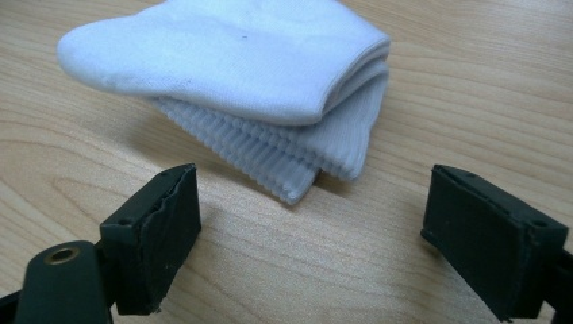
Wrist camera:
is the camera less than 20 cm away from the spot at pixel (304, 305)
yes
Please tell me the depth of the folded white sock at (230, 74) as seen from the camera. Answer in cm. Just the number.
8.7
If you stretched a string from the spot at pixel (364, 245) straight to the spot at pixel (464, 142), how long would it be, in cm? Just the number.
6.2
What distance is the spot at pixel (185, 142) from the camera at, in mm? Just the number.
119
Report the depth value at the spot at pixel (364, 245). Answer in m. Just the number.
0.099
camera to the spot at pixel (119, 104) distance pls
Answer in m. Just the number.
0.129
